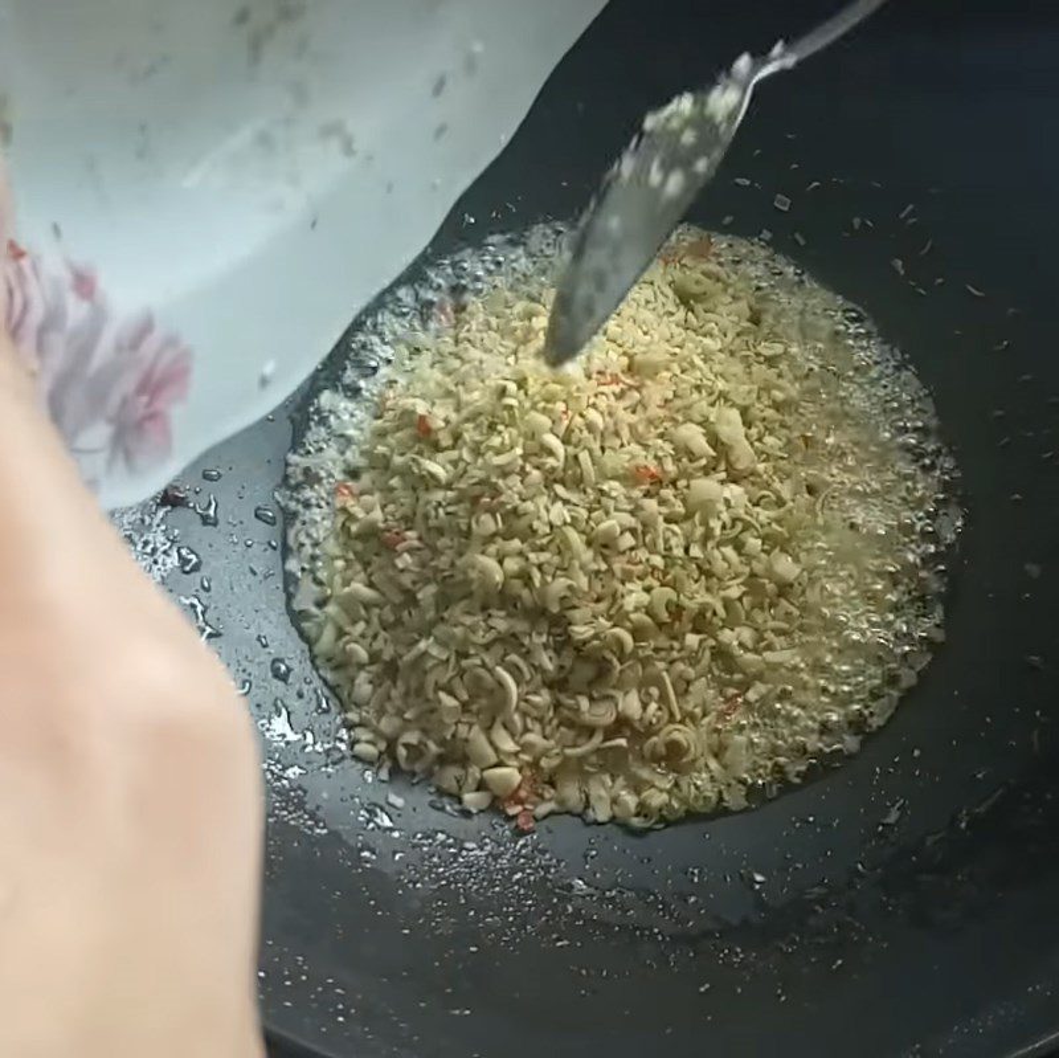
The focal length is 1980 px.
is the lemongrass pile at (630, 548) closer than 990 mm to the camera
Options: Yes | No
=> Yes
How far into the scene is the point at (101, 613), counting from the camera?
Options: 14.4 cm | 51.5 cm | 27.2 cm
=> 27.2 cm
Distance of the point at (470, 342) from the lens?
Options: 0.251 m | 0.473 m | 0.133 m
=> 0.473 m
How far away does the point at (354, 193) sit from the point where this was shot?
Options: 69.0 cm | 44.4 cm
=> 44.4 cm
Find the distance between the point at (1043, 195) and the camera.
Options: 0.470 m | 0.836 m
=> 0.470 m
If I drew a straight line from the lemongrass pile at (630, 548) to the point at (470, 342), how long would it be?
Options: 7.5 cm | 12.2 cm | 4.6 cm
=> 7.5 cm
